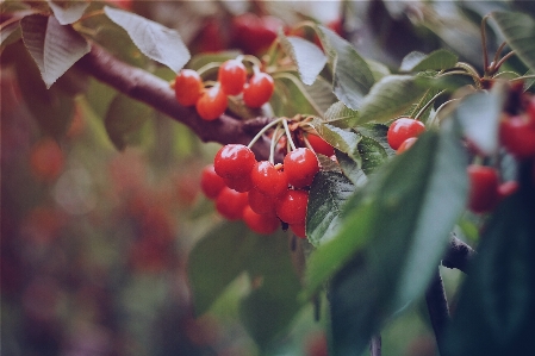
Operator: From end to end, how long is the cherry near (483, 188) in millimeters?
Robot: 19
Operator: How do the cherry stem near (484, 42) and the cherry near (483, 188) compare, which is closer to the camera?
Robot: cherry
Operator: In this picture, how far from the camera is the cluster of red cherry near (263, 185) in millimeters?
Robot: 349
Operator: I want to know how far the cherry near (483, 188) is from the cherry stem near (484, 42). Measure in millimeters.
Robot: 111
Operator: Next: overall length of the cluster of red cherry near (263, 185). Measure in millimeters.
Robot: 69
